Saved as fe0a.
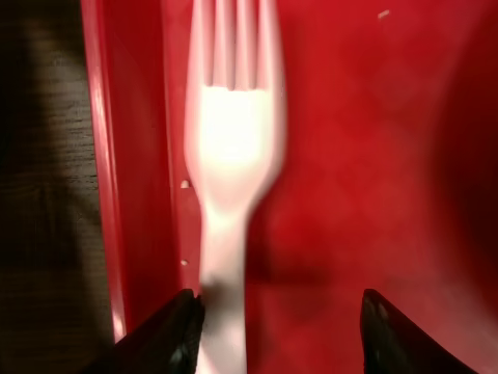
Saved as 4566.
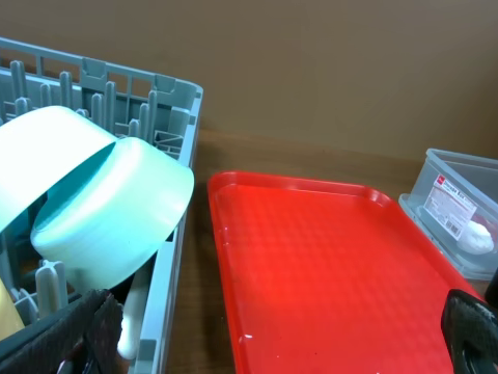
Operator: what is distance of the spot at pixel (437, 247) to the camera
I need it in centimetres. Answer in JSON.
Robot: {"estimate_cm": 43.8}
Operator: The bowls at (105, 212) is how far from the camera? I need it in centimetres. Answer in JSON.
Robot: {"estimate_cm": 20.3}
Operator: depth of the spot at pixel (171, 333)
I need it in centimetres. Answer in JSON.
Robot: {"estimate_cm": 26.7}
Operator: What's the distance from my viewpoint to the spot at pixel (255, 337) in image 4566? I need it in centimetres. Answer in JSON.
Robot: {"estimate_cm": 27.8}
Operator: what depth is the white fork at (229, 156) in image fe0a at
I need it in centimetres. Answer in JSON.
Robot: {"estimate_cm": 9.3}
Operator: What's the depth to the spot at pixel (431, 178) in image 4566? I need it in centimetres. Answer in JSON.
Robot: {"estimate_cm": 47.5}
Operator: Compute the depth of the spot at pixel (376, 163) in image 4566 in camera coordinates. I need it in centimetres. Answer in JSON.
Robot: {"estimate_cm": 67.2}
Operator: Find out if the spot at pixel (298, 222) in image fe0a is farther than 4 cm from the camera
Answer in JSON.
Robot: {"estimate": true}
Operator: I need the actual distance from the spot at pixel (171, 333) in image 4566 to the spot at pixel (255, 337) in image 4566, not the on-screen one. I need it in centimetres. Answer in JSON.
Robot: {"estimate_cm": 6.6}
